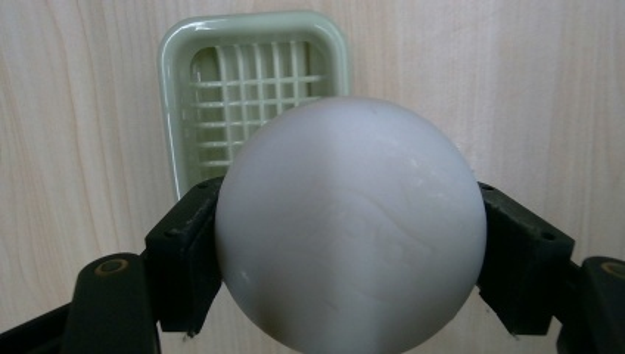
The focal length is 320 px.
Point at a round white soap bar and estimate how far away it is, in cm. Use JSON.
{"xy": [350, 226], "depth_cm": 6.6}
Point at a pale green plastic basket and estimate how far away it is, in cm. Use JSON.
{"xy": [248, 65], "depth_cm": 15.3}
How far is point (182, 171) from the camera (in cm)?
15.2
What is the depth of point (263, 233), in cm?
7.0
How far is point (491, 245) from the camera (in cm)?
7.9
